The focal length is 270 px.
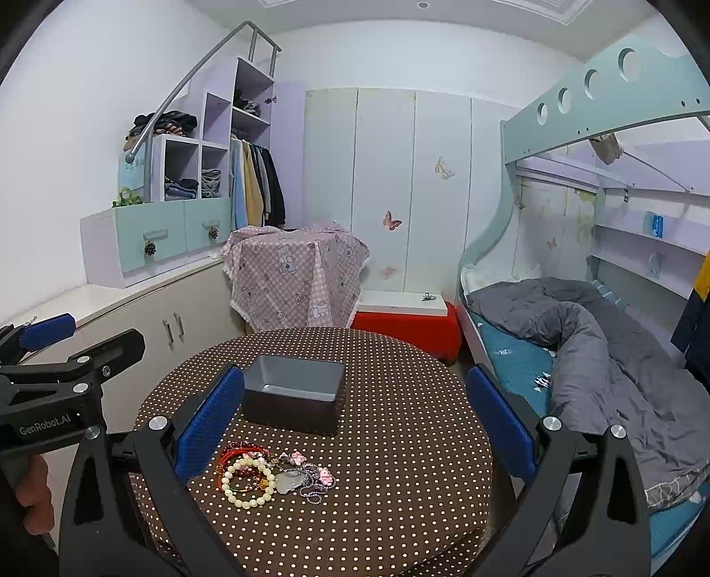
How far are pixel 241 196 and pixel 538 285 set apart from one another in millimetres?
1759

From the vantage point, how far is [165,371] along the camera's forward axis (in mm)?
807

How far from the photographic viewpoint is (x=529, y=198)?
1.53 meters

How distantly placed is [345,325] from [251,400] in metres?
1.26

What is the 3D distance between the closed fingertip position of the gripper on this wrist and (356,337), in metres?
0.48

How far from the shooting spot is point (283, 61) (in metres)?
1.48

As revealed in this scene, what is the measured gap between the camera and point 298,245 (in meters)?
1.17

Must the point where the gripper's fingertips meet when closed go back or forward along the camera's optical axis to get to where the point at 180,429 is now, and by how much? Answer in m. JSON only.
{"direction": "back", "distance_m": 0.066}

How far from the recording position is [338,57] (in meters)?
1.44

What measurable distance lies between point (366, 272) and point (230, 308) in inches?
38.19

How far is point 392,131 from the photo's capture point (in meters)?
1.58

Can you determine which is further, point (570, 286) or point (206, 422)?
point (570, 286)

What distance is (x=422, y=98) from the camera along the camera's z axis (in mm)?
1467

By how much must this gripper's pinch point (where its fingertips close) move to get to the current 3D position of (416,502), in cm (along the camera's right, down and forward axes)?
(6.8, 19.6, 9.8)

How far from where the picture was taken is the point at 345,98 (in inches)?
60.71

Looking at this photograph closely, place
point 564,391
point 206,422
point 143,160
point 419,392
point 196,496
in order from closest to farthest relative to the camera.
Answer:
1. point 206,422
2. point 196,496
3. point 419,392
4. point 564,391
5. point 143,160

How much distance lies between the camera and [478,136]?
1483 mm

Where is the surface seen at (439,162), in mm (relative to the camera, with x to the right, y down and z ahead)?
(564, -833, 1592)

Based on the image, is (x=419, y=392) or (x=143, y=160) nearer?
(x=419, y=392)

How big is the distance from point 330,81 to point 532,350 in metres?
2.04

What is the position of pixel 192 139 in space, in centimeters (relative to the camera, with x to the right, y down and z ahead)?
(-72.4, -67.6, 94.3)

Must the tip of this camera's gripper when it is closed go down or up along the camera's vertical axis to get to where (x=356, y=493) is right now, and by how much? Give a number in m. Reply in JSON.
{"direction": "down", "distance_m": 0.191}

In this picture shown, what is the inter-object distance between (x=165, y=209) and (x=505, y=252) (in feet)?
6.45

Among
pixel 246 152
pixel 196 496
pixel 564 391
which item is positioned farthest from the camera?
pixel 246 152

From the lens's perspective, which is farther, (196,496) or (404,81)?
(404,81)

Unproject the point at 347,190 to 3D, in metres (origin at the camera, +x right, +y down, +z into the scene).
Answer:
(-0.042, -0.663, 1.745)

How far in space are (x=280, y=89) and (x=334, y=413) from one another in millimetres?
2000
